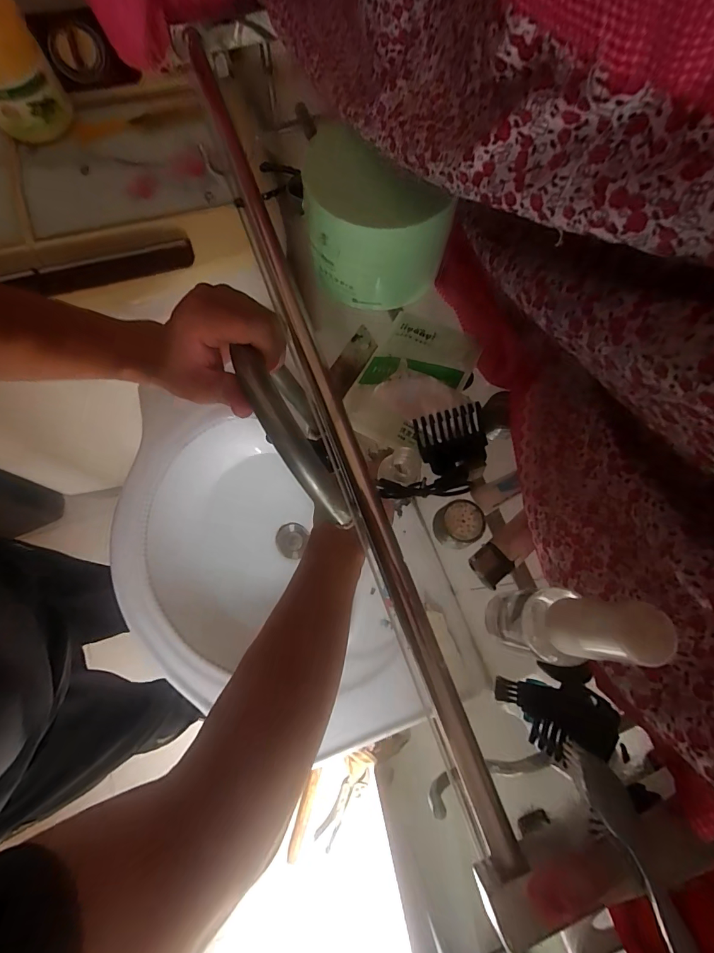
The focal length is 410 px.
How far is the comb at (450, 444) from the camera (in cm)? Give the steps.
Endpoints: (418, 450), (485, 431)
True span ≈ 4.0 cm
Span in pixels = √((485 - 418)² + (450 - 431)²) = 70 px
Distance from the camera = focal length · true span / span in pixels = 410 · 4.0 / 70 = 23.4 cm
